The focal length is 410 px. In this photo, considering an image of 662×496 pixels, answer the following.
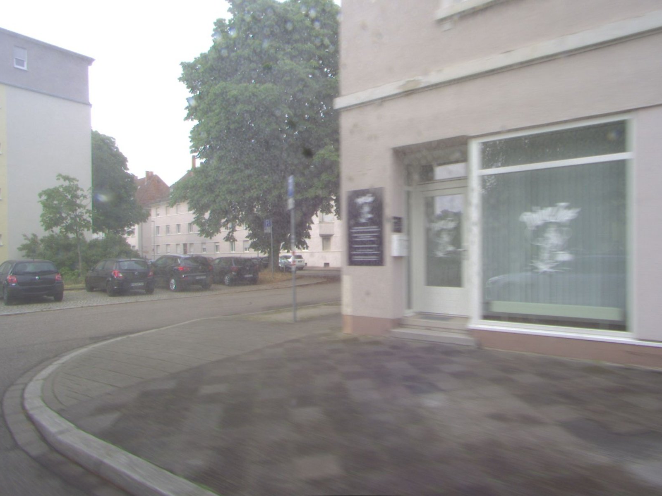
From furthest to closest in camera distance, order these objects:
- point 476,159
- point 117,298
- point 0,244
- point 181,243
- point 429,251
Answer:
point 181,243, point 0,244, point 117,298, point 429,251, point 476,159

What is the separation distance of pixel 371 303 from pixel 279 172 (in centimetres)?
1945

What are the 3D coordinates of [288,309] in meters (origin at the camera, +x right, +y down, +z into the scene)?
(-1.12, 1.56, 10.82)

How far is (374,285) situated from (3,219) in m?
29.4

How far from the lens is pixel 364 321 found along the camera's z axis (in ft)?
22.4

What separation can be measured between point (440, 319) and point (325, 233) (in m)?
37.5

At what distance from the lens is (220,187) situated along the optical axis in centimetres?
2281

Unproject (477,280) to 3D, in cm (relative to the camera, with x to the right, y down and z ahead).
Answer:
(213, 46, 580)

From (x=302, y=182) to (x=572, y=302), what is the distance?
58.3ft

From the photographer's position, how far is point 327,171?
863 inches

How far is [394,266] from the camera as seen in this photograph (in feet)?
21.6

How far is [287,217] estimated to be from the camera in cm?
2629

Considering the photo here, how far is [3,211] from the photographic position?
26860 millimetres

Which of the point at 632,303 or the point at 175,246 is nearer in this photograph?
the point at 632,303

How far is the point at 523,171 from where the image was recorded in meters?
5.72

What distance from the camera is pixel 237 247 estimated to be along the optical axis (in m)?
55.5

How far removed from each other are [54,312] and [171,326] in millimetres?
5163

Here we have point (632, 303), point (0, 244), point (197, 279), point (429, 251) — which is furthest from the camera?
point (0, 244)

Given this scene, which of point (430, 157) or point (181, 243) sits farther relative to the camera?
point (181, 243)

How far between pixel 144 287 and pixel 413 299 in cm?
1425

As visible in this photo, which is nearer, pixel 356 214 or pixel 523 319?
pixel 523 319

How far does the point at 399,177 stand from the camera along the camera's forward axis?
6770 millimetres

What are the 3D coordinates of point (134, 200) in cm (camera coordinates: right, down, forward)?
(-1761, -410, 3765)
